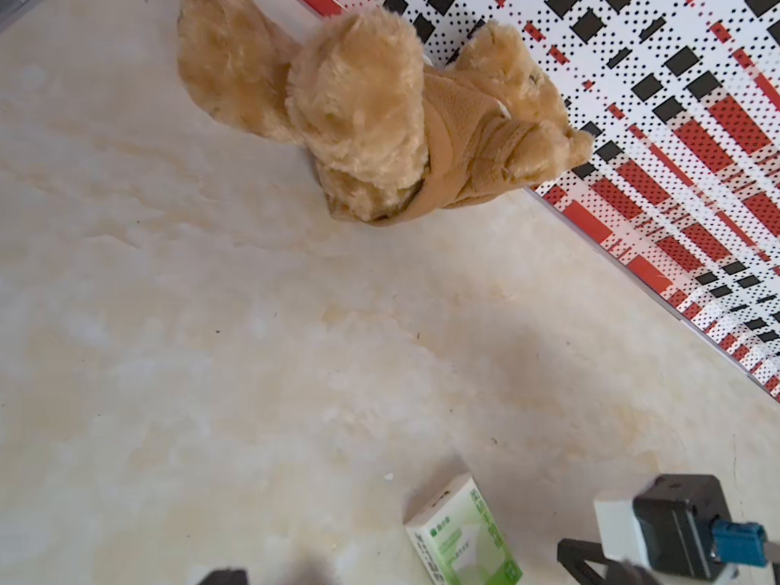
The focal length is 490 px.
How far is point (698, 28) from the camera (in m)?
0.41
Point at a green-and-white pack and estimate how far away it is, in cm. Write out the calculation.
Pixel: (452, 530)
Edge pixels: (430, 574), (502, 536)
Size in the image = sqrt((502 - 430)^2 + (574 - 536)^2) = 81 px
True size: about 5.5 cm
Distance = focal length * true size / size in the image = 490 * 5.5 / 81 = 33.3 cm
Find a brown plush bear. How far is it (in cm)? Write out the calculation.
Pixel: (468, 127)
Edge pixels: (186, 86), (590, 147)
Size in the image = sqrt((590 - 186)^2 + (147 - 86)^2) = 409 px
True size: about 29.5 cm
Distance = focal length * true size / size in the image = 490 * 29.5 / 409 = 35.3 cm
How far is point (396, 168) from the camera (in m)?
0.29
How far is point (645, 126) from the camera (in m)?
0.49
